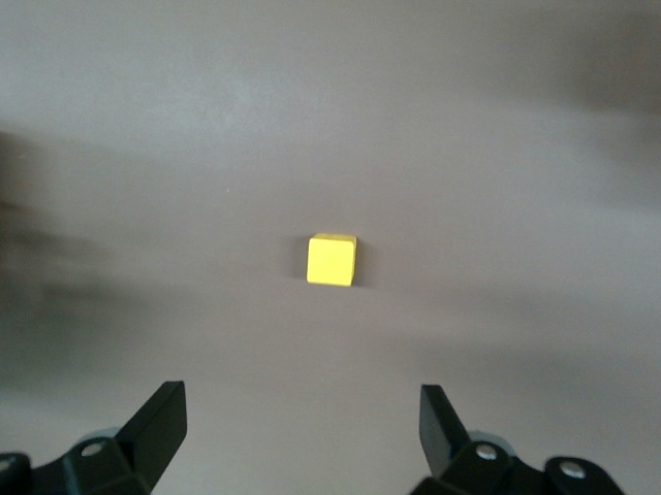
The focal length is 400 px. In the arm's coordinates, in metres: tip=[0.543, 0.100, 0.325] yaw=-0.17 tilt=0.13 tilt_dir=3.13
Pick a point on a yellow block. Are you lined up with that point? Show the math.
Yellow block: at (332, 252)
Going straight down, the gripper lands at: (351, 270)
Offset right in the picture ≈ -0.022 m
Offset up in the picture ≈ 0.020 m
Picture right, in the arm's axes = (cos(yaw), sin(yaw)) = (cos(-0.17), sin(-0.17)) = (0.986, -0.169)
Picture up, in the arm's axes = (-sin(yaw), cos(yaw)) = (0.169, 0.986)
Move = offset right × picture right + offset up × picture up = -0.022 × (0.986, -0.169) + 0.020 × (0.169, 0.986) = (-0.018, 0.023) m
Goal = tip + move = (0.543, 0.100) + (-0.018, 0.023) = (0.525, 0.123) m
Distance to move = √((-0.018)² + 0.023²) = 0.029 m
Lined up (within 0.02 m)? 0.029 ≥ 0.02, so no
